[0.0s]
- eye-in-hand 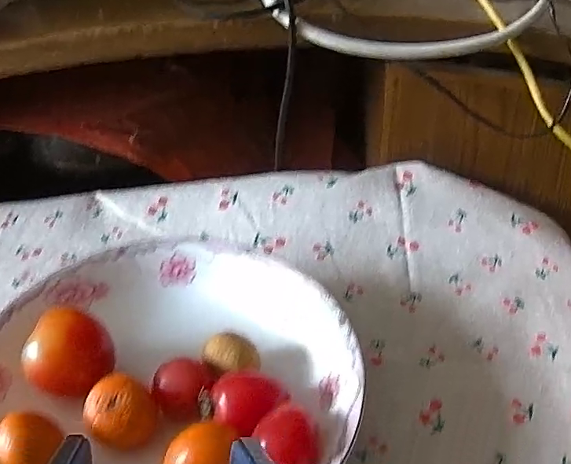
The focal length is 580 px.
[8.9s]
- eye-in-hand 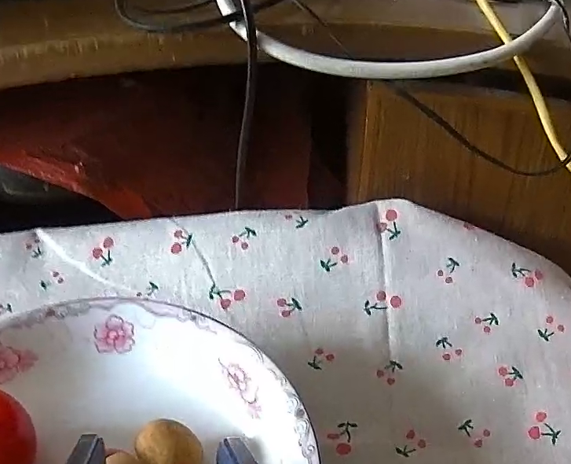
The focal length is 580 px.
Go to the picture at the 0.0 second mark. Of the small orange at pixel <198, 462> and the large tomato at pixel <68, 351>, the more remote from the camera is the large tomato.
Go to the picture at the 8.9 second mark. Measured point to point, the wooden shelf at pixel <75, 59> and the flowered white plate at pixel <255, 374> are 6.8in apart.
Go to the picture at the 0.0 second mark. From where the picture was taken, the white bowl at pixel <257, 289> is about 11.6in away.
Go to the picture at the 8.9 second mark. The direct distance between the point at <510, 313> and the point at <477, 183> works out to 2.8in.
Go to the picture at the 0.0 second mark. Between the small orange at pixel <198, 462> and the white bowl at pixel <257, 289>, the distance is 4.3in.
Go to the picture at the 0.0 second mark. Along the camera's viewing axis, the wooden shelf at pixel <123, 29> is 12.6in out.
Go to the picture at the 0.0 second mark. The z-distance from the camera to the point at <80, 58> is 12.8in.
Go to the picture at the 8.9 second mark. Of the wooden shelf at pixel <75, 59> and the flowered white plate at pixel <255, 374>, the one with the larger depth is the wooden shelf.
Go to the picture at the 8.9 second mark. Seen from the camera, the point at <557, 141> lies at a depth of 10.5in.
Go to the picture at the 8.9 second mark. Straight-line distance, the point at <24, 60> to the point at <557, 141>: 10.4in.
